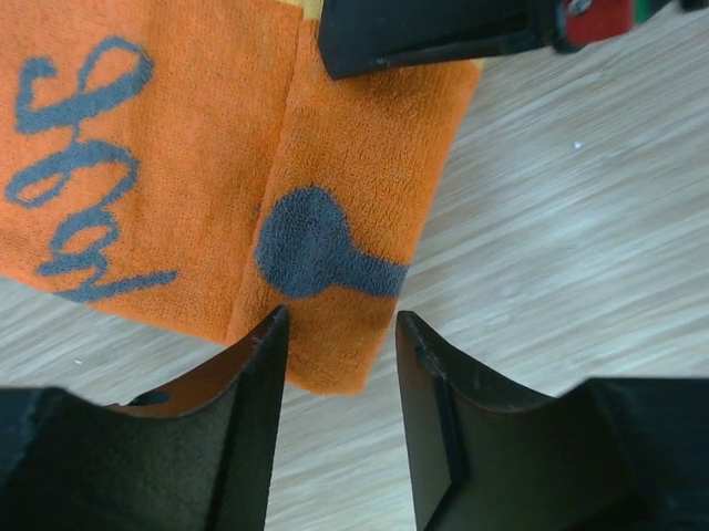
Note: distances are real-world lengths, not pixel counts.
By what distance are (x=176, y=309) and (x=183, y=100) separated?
0.077m

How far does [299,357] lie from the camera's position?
160 millimetres

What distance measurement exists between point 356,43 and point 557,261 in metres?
0.105

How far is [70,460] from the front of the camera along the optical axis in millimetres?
35

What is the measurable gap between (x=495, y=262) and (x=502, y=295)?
0.014 meters

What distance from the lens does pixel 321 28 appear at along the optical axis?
0.399 feet

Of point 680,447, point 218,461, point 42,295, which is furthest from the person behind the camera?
point 42,295

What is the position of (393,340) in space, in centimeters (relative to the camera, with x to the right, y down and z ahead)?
(1.5, 2.9, 17.5)

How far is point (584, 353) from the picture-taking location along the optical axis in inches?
6.65

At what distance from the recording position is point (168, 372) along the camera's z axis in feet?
0.618

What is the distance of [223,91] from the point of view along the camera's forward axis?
0.147 metres

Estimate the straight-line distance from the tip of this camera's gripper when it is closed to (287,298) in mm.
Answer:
23

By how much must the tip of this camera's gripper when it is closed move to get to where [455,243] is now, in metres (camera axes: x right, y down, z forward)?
(0.041, -0.027, 0.013)

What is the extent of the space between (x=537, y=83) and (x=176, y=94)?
0.123 metres

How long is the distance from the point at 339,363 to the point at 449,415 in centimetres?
9.1

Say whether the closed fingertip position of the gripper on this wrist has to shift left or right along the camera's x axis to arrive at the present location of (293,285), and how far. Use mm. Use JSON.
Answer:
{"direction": "left", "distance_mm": 19}

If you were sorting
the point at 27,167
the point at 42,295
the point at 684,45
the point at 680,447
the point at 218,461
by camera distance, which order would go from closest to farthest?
the point at 680,447
the point at 218,461
the point at 684,45
the point at 27,167
the point at 42,295

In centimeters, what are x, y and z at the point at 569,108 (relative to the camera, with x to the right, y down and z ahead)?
(7.3, -5.4, 14.6)

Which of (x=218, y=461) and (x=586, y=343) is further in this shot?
(x=586, y=343)

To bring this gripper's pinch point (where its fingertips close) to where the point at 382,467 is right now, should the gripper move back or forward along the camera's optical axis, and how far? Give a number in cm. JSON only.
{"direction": "forward", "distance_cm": 4.2}

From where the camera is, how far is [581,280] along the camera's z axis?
0.529 feet

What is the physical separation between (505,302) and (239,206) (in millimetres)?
106

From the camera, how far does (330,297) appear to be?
153 mm

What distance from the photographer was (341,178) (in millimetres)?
142

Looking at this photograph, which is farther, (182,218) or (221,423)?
(182,218)

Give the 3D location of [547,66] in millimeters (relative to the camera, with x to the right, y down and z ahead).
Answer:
(64, -67, 143)

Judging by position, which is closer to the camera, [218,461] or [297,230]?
[218,461]
